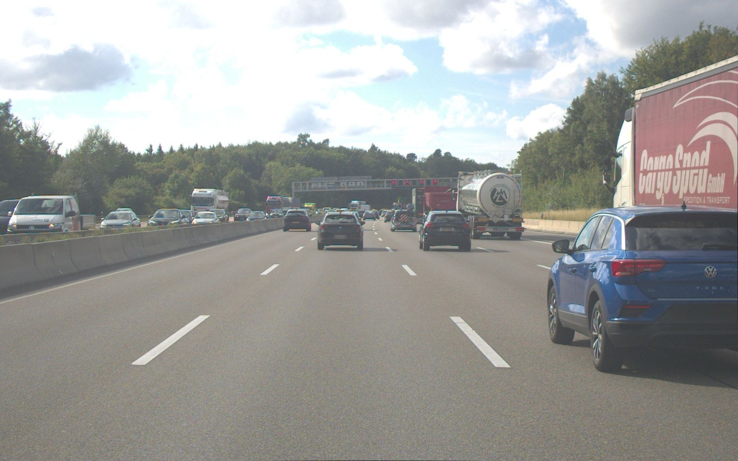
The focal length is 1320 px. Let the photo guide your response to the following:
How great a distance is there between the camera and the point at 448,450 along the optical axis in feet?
27.1

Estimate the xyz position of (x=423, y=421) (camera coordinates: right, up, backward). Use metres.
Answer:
(0.40, -1.38, -9.34)

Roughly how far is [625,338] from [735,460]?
3.28 meters

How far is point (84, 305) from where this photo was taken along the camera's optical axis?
20.1 metres

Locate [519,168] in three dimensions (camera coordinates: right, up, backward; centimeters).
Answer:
(781, 290, -6724)

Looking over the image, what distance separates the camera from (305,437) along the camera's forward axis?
8.63 metres

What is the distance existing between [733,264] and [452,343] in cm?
487

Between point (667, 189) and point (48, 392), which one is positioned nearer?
point (48, 392)

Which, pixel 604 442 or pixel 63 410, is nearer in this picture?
pixel 604 442

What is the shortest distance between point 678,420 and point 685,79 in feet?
55.5

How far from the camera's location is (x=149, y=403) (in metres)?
10.2

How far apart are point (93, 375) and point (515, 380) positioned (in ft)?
12.5

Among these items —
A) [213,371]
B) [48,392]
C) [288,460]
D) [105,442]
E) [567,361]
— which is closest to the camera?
[288,460]

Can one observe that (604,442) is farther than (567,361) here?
No

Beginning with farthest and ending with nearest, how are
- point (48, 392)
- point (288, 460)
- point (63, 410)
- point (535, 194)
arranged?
point (535, 194) → point (48, 392) → point (63, 410) → point (288, 460)

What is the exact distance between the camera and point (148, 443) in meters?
8.46

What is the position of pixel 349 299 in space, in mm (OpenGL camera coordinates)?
(-279, -1215, -21980)

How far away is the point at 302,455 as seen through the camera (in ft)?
26.6

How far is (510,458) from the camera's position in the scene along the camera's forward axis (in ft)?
26.2

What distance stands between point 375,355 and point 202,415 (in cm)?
415

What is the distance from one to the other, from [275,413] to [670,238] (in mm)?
3359

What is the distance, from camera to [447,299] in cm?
2206

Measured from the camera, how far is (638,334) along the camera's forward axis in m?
10.8
